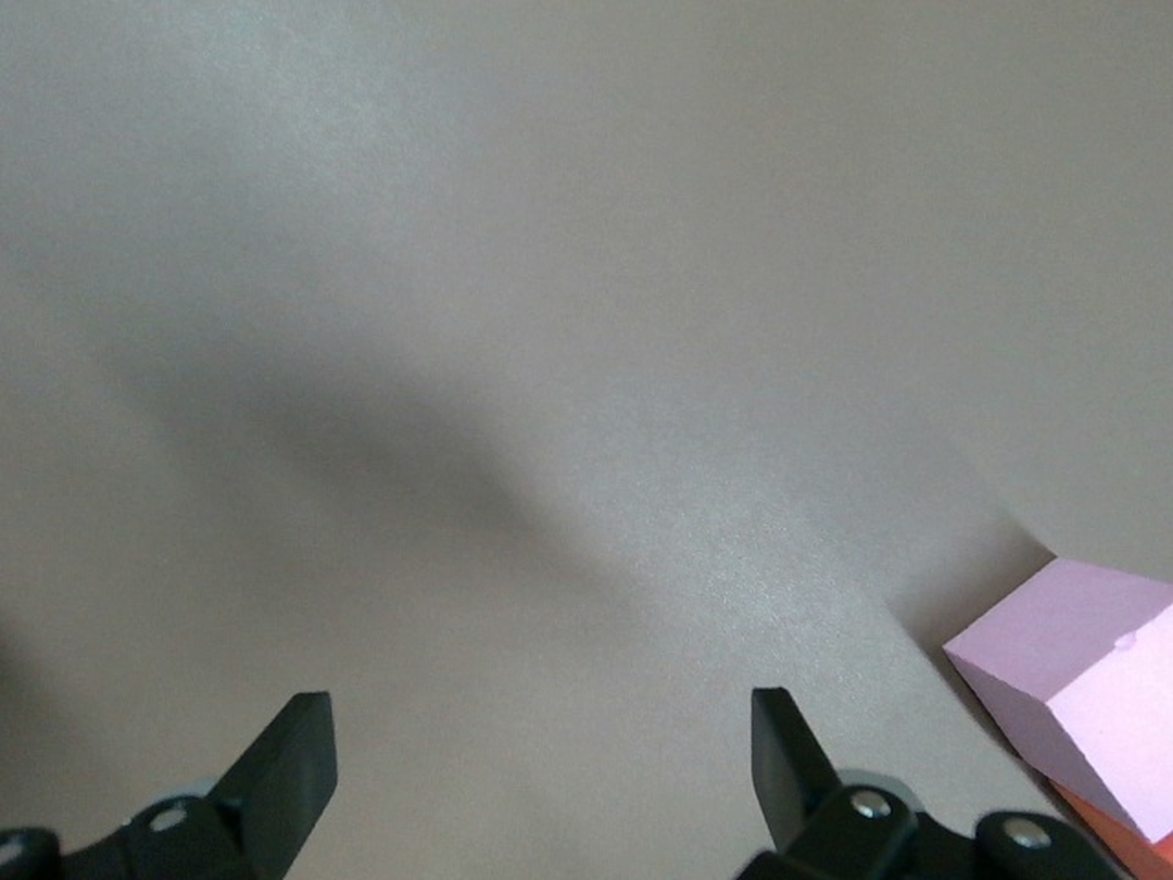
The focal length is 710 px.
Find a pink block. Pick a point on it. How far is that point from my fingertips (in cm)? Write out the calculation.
Where the fingertips would meet: at (544, 701), depth ≈ 16.4 cm
Pink block: at (1069, 660), depth ≈ 23.1 cm
Ahead = object depth - fingertip depth = 23.1 - 16.4 = 6.7 cm
Right of the fingertips ≈ 16.8 cm
Down from the fingertips ≈ 1.2 cm
Distance = √(ahead² + right² + down²) = √(6.7² + 16.8² + 1.2²) = 18.1 cm
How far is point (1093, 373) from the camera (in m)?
0.287
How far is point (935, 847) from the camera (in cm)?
10.0
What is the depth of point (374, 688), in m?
0.268
